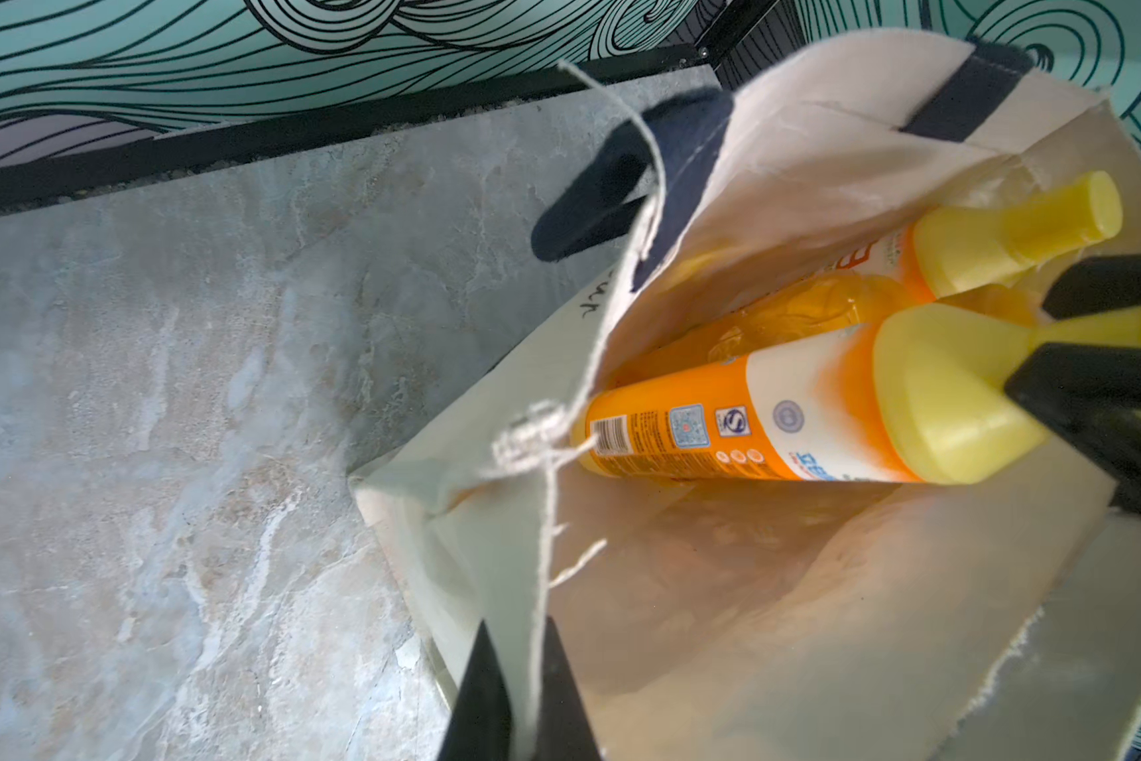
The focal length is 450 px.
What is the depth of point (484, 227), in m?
0.356
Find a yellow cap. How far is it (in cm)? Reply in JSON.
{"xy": [1040, 219], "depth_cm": 19.3}
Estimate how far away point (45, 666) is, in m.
0.210
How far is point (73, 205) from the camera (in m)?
0.255
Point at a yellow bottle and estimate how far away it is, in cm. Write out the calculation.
Position in the image: (868, 402)
Edge pixels: (863, 479), (864, 324)
Apparent span = √((864 − 863)² + (479 − 324)²) = 155 px
Actual span ≈ 5.3 cm
Depth = focal length × actual span / apparent span = 450 × 5.3 / 155 = 15.4 cm
